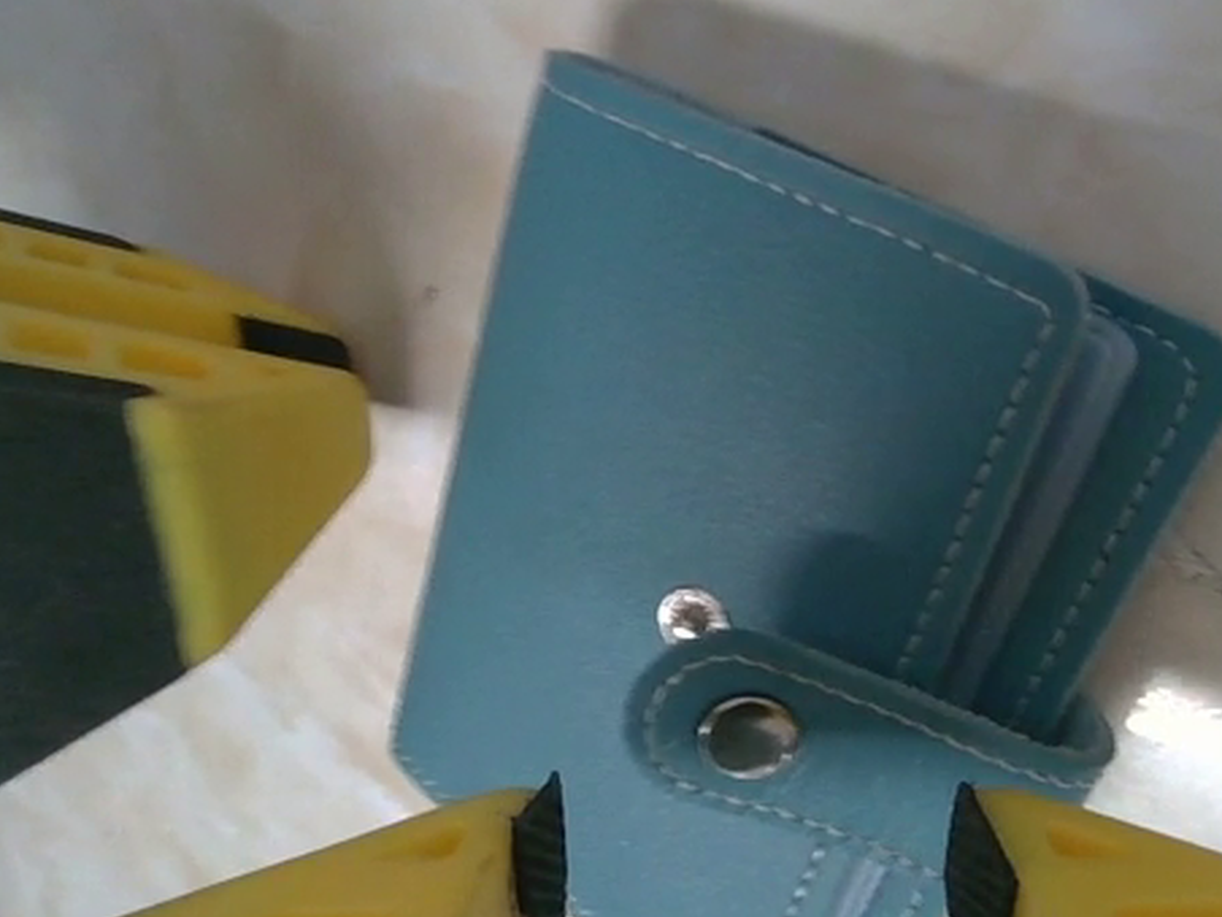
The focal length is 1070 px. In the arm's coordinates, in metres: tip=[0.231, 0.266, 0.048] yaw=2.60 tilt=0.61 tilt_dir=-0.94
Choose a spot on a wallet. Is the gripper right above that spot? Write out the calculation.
Wallet: pixel (823, 469)
Going straight down, the gripper lands at: (837, 764)
Offset right in the image: about -0.005 m
Offset up in the image: about 0.028 m
Image right, in the arm's axes = (cos(yaw), sin(yaw)) = (cos(2.60), sin(2.60)) = (-0.857, 0.516)
Image up, in the arm's axes = (-sin(yaw), cos(yaw)) = (-0.516, -0.857)
Move = offset right * image right + offset up * image up = -0.005 * (-0.857, 0.516) + 0.028 * (-0.516, -0.857) = (-0.010, -0.027) m
New position = tip + move = (0.231, 0.266) + (-0.010, -0.027) = (0.221, 0.239) m
Length of the move = sqrt((-0.010)^2 + (-0.027)^2) = 0.029 m
Lined up (within 0.02 m)? 0.029 >= 0.02, so no
